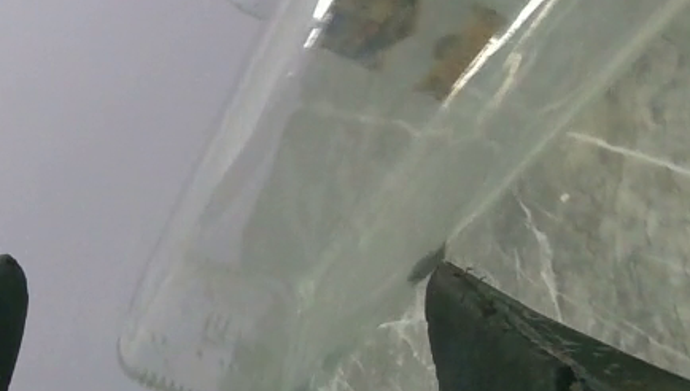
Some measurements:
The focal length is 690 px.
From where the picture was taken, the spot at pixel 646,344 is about 32.9 cm away.
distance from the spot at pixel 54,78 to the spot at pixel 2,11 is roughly 7.1 cm
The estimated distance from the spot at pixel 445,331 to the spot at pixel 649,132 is 26.9 cm.
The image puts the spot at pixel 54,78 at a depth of 57.9 cm.
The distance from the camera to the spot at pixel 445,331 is 13.9 cm.
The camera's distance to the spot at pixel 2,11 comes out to 55.6 cm.
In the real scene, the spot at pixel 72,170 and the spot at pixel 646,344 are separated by 46.5 cm, point to point.
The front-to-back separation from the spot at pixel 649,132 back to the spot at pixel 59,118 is 21.5 cm.
